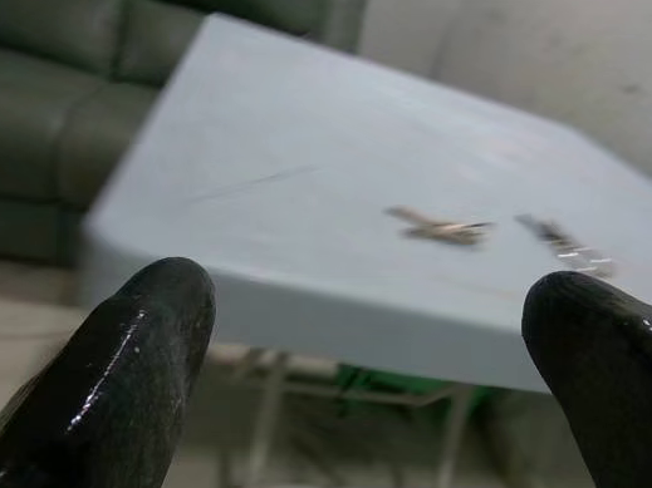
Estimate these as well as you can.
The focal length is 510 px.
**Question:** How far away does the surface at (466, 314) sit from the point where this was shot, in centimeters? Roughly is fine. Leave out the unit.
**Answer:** 27

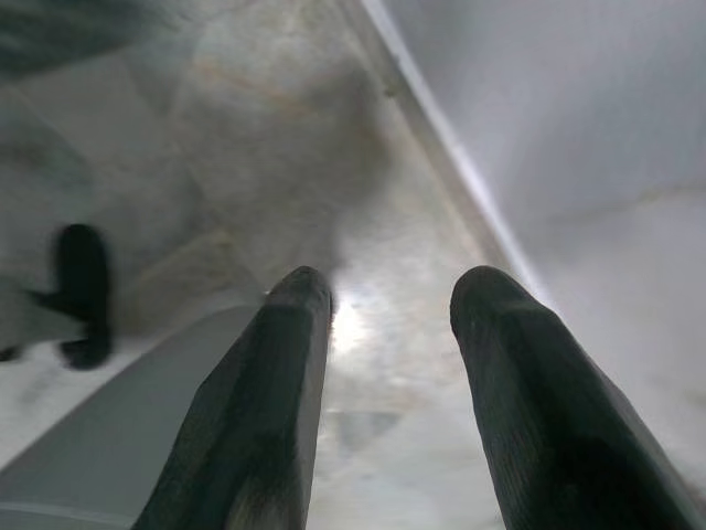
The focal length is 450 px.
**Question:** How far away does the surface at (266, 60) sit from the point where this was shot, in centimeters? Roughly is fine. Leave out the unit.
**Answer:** 59

